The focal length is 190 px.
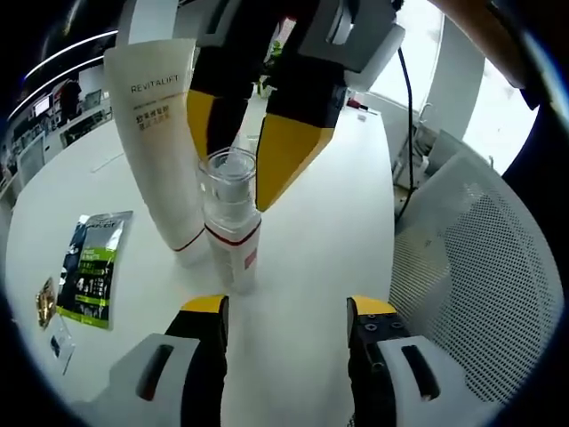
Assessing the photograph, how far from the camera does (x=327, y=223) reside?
23.7 cm

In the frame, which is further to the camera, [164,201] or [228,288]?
[228,288]

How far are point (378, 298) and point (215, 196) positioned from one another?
0.182 metres

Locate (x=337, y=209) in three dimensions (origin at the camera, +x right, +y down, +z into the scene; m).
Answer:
(0.070, -0.005, 0.260)

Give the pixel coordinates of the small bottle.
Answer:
(233, 233)

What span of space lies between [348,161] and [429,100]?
2170mm

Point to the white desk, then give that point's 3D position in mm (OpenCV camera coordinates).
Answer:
[328,222], at (52, 12, 239)

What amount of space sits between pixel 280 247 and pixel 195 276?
0.309 feet

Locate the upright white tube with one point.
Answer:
[159, 133]

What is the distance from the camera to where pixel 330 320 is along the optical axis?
148mm

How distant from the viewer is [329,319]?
14.8cm

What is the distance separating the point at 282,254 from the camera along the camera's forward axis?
0.635ft

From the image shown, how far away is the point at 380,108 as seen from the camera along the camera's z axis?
5.875 ft

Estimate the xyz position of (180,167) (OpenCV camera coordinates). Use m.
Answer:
(-0.071, -0.030, 0.107)

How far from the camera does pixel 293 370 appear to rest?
111 mm

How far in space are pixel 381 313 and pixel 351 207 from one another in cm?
20.6

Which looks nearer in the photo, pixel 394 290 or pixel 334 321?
pixel 334 321

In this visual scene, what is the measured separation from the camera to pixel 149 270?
147mm

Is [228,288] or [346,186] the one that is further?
[346,186]

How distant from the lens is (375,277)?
18.6 centimetres
